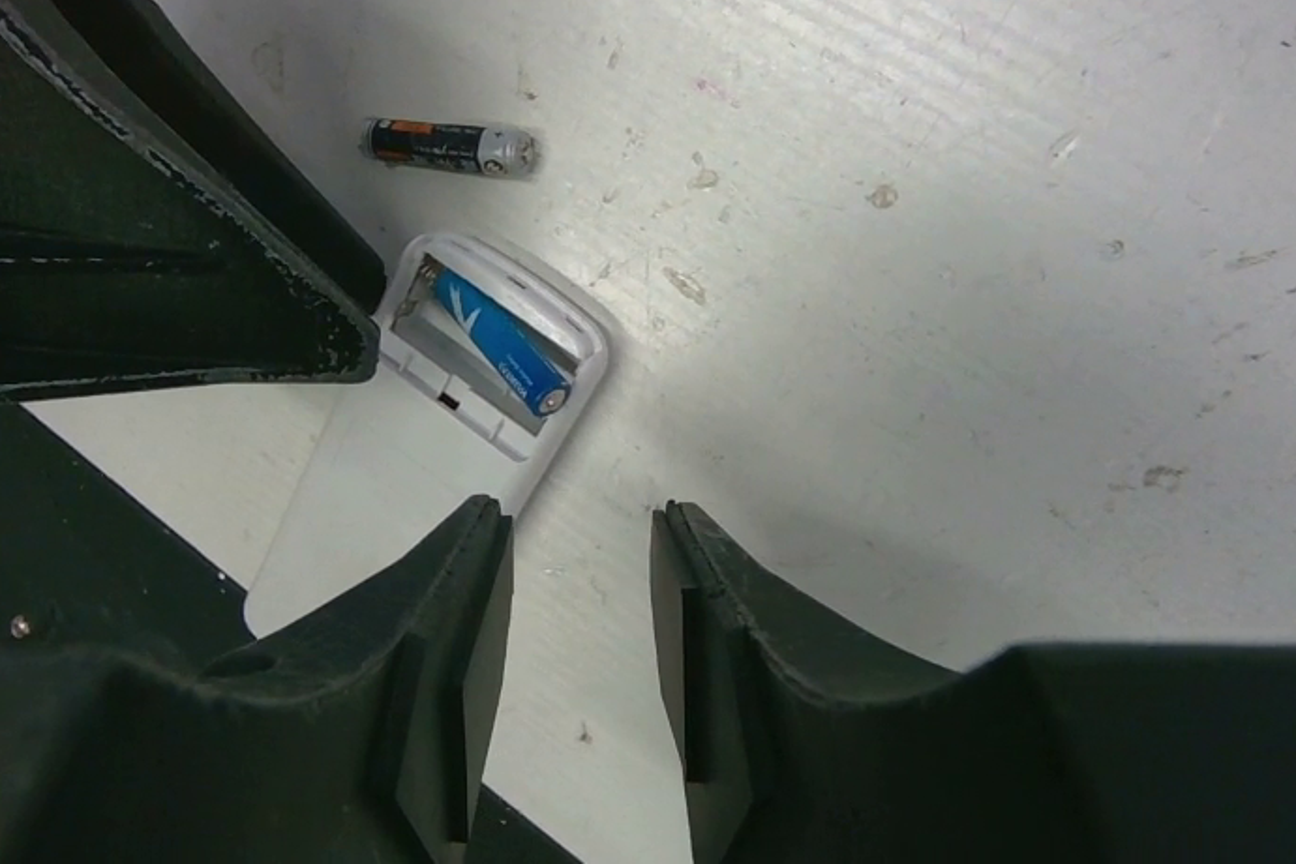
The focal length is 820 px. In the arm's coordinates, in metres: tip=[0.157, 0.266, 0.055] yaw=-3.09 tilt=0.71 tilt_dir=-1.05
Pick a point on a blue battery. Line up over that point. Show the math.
Blue battery: at (539, 385)
Where the gripper would land: (658, 442)
Offset right in the picture: about -0.025 m
Offset up in the picture: about 0.015 m
Picture right, in the arm's axes = (cos(yaw), sin(yaw)) = (cos(-3.09), sin(-3.09)) = (-0.999, -0.052)
Picture up, in the arm's axes = (-sin(yaw), cos(yaw)) = (0.052, -0.999)
Move = offset right * picture right + offset up * picture up = -0.025 * (-0.999, -0.052) + 0.015 * (0.052, -0.999) = (0.026, -0.014) m
Target = tip + move = (0.157, 0.266) + (0.026, -0.014) = (0.183, 0.252) m
Distance to move = sqrt(0.026^2 + (-0.014)^2) = 0.030 m
Lined up before moving (within 0.02 m)? 0.030 >= 0.02, so no
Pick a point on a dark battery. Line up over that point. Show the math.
Dark battery: at (488, 150)
Where the gripper would land: (658, 442)
Offset right in the picture: about -0.038 m
Offset up in the picture: about 0.067 m
Picture right, in the arm's axes = (cos(yaw), sin(yaw)) = (cos(-3.09), sin(-3.09)) = (-0.999, -0.052)
Picture up, in the arm's axes = (-sin(yaw), cos(yaw)) = (0.052, -0.999)
Move = offset right * picture right + offset up * picture up = -0.038 * (-0.999, -0.052) + 0.067 * (0.052, -0.999) = (0.041, -0.065) m
Target = tip + move = (0.157, 0.266) + (0.041, -0.065) = (0.198, 0.201) m
Distance to move = sqrt(0.041^2 + (-0.065)^2) = 0.077 m
Lined up before moving (within 0.02 m)? 0.077 >= 0.02, so no
